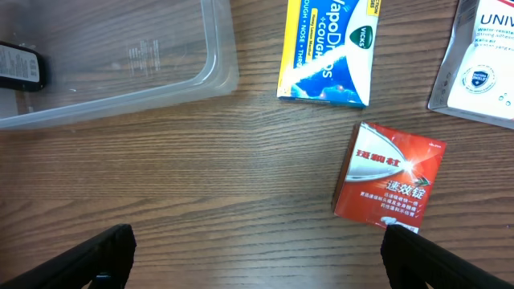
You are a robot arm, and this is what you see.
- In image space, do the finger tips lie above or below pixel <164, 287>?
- In the picture, the finger tips are above pixel <164, 287>.
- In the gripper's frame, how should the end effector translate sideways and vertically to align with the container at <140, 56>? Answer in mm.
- You'd move 136 mm to the left and 38 mm up.
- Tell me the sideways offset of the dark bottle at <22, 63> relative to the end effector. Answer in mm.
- 274 mm to the left, roughly.
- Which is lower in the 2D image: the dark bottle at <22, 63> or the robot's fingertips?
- The robot's fingertips are lower in the 2D image.
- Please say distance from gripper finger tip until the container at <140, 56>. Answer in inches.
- About 11.2 in.
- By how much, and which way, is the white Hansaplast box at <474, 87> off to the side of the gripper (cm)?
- Maybe 16.8 cm to the right.
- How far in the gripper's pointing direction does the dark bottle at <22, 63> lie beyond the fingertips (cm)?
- Around 24.0 cm to go.
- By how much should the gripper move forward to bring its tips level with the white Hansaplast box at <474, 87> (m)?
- That'd be 0.128 m.
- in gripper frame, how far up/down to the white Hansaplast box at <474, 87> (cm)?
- You'd move 2.8 cm up.
